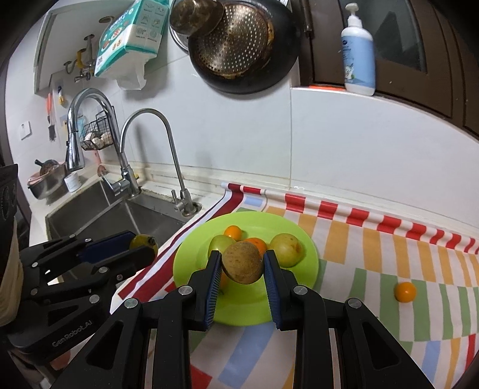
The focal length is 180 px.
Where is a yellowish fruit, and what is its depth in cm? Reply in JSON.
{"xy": [286, 246], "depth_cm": 24.1}
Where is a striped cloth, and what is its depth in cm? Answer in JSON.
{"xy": [368, 250], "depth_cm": 26.7}
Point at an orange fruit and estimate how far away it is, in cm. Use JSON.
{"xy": [233, 231], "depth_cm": 30.1}
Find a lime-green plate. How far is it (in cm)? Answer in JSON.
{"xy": [240, 304], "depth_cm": 21.4}
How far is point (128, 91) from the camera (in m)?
0.443
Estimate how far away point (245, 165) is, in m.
0.411
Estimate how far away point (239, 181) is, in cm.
43.1
